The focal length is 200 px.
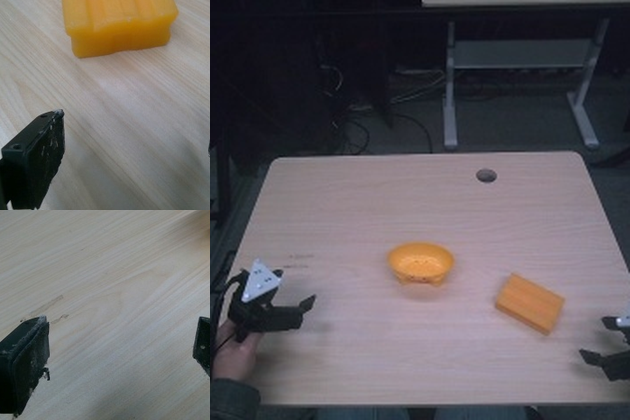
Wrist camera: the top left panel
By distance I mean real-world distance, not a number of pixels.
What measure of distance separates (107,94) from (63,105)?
0.100 feet

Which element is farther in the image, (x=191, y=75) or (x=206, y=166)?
(x=191, y=75)

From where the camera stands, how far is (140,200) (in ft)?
0.347

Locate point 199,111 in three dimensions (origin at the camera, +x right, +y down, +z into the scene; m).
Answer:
(0.062, 0.004, 0.124)

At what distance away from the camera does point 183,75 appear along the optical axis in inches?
5.34

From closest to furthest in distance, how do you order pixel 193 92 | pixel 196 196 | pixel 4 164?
pixel 4 164
pixel 196 196
pixel 193 92

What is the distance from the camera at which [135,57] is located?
145mm

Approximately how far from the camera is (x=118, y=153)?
117mm

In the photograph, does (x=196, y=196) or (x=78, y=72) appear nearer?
(x=196, y=196)

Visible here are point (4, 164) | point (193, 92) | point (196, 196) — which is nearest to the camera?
point (4, 164)

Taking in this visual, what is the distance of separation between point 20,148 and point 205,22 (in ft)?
0.536

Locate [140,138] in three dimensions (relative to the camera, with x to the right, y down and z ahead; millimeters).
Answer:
(22, 21, 120)

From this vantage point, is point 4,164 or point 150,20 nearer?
point 4,164

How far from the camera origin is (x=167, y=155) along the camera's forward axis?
4.49 inches

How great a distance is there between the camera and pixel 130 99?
131 mm

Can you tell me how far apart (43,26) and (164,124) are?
0.406 feet

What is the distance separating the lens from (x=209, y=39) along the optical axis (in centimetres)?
14.7

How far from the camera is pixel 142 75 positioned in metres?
0.138

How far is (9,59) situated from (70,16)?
0.205 feet

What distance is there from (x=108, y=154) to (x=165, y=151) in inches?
1.34

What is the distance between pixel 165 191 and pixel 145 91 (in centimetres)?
6.3

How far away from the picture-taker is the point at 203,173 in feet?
0.356

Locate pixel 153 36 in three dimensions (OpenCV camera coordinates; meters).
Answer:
(0.034, -0.048, 0.135)
